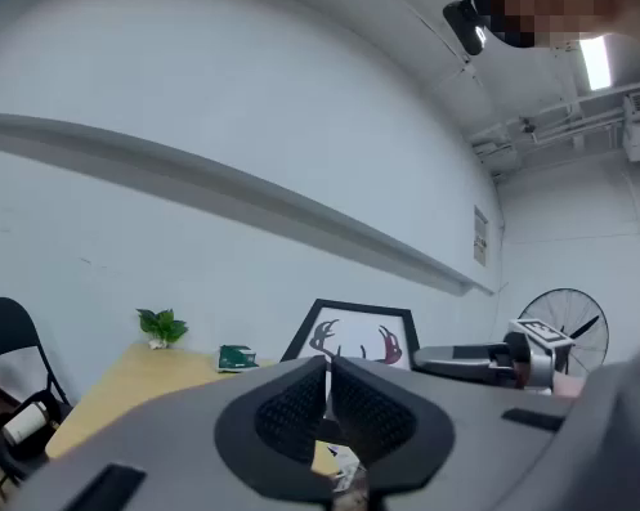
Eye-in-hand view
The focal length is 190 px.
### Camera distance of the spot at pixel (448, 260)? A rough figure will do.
1274 mm

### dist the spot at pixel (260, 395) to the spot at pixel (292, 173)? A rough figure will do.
835 mm

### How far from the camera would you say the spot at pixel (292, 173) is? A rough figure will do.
788 mm

